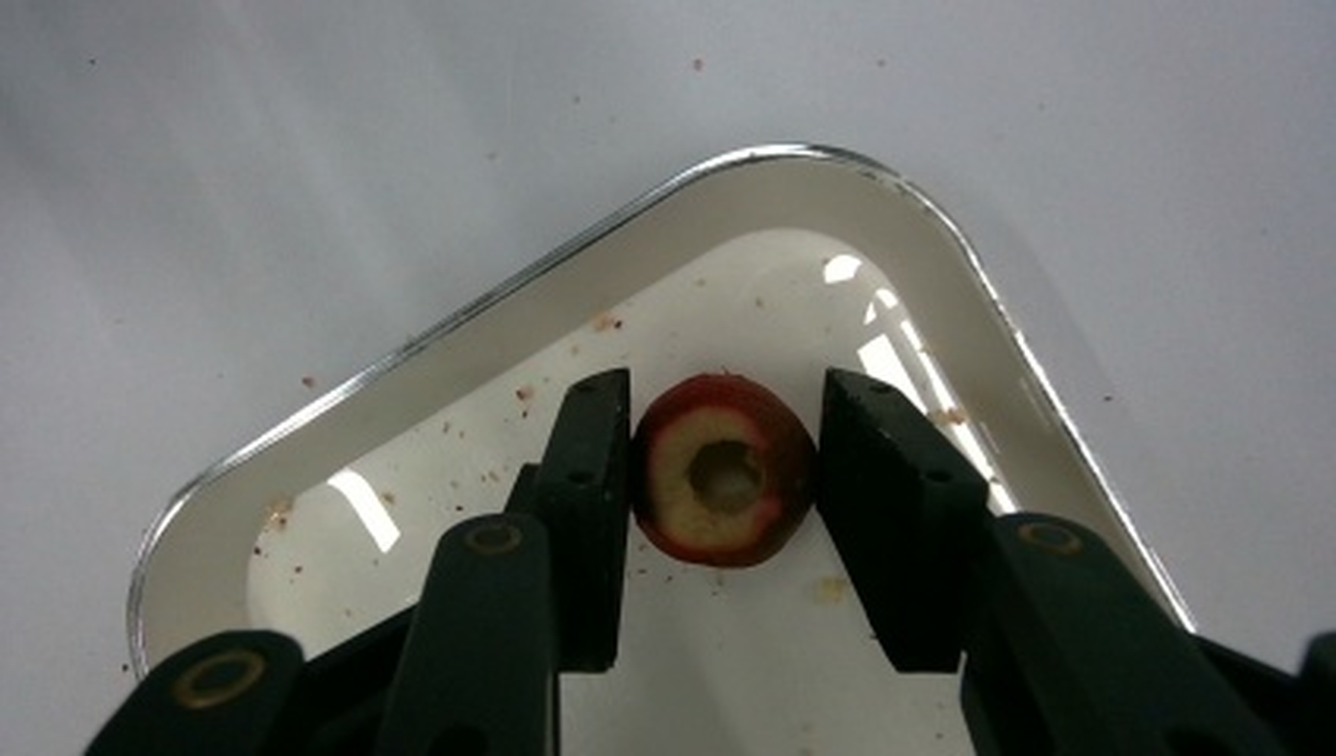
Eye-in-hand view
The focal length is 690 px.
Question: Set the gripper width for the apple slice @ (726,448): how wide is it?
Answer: Roughly 2.2 cm.

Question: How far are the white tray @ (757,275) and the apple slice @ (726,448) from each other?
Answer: Roughly 4.2 cm.

